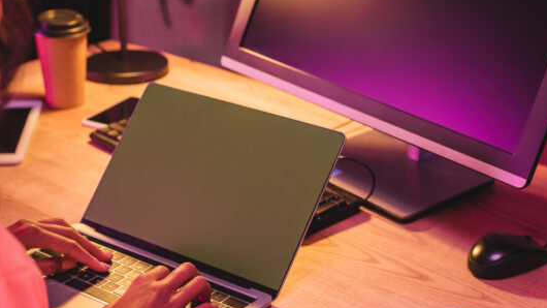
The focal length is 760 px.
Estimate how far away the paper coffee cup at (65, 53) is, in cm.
135.8
